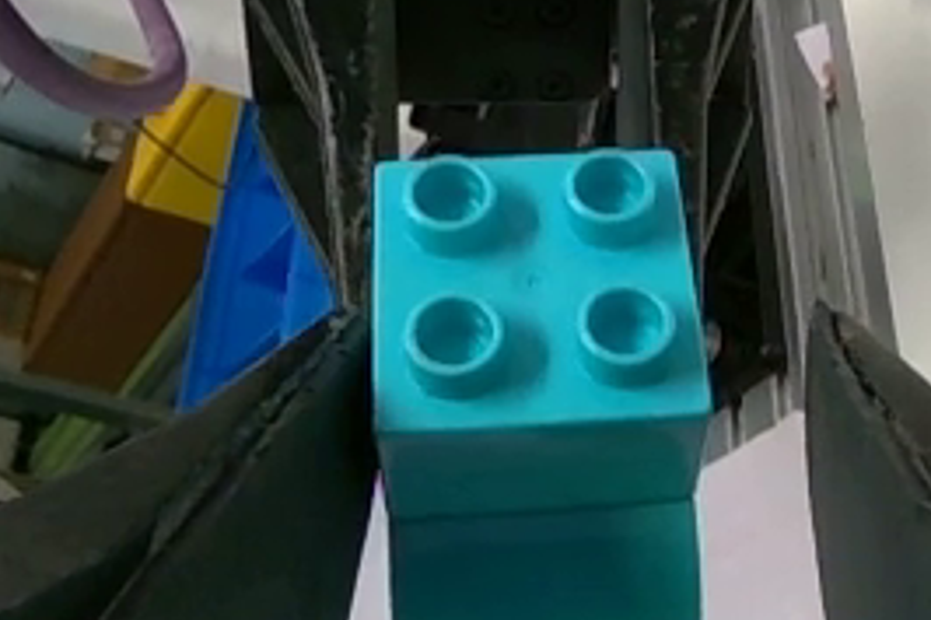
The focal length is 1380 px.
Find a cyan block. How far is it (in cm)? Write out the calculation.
Position in the image: (537, 338)
Edges: (528, 160), (548, 510)
Apparent size = sqrt((548 - 528)**2 + (510 - 160)**2) = 351 px
Actual size ~ 3.6 cm
Distance = focal length * actual size / apparent size = 1380 * 3.6 / 351 = 14.2 cm
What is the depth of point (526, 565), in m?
0.142
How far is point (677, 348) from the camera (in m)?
0.131
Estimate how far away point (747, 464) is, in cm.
53.9
